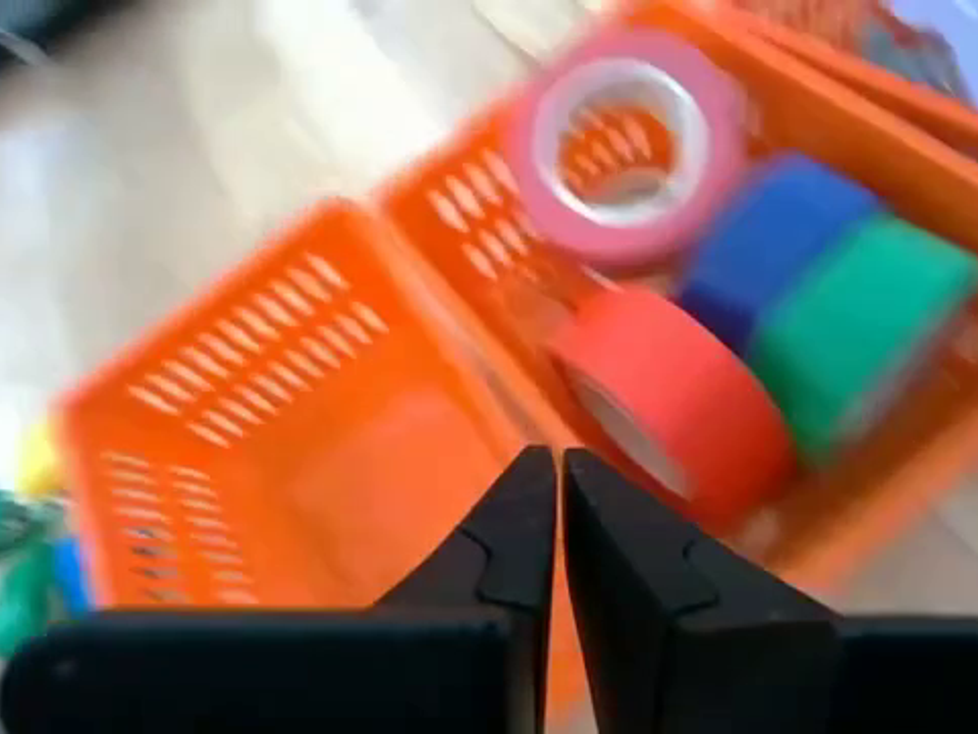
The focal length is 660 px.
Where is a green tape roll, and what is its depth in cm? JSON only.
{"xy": [866, 308], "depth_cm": 13.4}
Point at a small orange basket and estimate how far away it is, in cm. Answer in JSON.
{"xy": [292, 437], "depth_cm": 23.4}
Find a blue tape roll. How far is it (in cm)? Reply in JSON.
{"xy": [799, 206], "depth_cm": 14.9}
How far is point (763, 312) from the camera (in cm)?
14.3
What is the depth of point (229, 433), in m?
0.229
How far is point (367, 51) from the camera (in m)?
0.315
